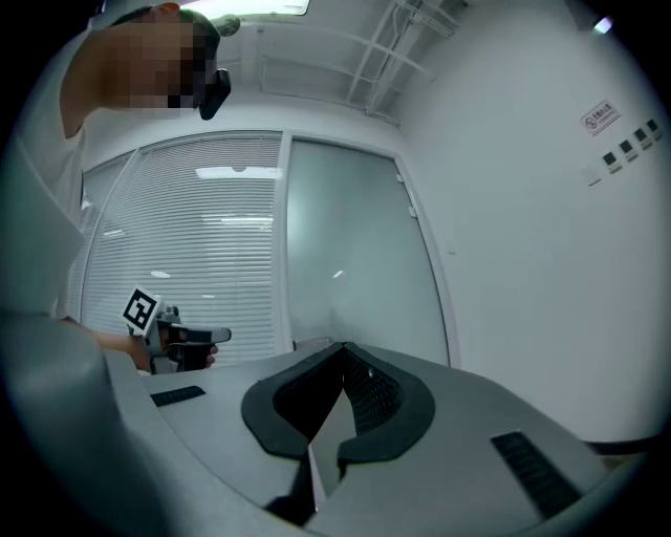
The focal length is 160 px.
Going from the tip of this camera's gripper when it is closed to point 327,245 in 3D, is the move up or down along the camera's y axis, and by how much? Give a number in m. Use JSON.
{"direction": "up", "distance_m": 0.155}

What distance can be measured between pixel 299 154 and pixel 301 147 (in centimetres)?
9.4

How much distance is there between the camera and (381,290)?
80.7 centimetres

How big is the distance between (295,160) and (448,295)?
51.58 inches

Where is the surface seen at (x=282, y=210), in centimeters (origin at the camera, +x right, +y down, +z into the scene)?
(-26.8, -26.8, 71.4)

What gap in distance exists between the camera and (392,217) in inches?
39.26

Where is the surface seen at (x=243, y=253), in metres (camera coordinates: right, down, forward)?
(-0.402, -0.055, 0.614)

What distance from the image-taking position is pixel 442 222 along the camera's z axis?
1.092 metres

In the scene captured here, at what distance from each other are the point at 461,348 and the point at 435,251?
672 millimetres

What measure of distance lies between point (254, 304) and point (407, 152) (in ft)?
5.883

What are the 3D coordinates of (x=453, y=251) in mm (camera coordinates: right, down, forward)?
(849, -110, 1016)

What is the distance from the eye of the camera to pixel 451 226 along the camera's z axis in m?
1.030

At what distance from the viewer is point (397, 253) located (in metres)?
0.914

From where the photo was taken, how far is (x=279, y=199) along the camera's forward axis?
0.727 m

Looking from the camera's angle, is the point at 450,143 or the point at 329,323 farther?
the point at 450,143

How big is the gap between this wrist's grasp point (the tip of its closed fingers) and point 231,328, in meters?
0.607

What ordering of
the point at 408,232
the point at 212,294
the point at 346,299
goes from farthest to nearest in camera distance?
the point at 408,232
the point at 346,299
the point at 212,294

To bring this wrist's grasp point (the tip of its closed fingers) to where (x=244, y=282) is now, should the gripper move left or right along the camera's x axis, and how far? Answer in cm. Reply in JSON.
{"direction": "left", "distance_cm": 37.1}

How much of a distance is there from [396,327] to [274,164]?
3.732 ft

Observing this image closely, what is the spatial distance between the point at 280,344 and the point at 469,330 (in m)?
1.158

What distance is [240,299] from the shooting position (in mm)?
561

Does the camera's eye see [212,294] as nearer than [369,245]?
Yes

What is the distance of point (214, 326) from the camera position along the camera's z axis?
19.60 inches

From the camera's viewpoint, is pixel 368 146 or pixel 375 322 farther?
pixel 368 146

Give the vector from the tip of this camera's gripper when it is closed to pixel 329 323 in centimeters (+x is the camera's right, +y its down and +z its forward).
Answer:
(-3.1, 20.2, 57.1)

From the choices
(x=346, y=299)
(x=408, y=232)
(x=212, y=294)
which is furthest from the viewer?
(x=408, y=232)

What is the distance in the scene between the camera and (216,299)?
1.742ft
